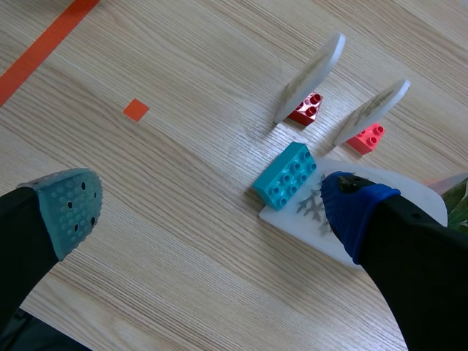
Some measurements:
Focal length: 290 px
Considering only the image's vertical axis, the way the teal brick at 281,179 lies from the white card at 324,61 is down.
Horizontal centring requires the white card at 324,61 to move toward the left.
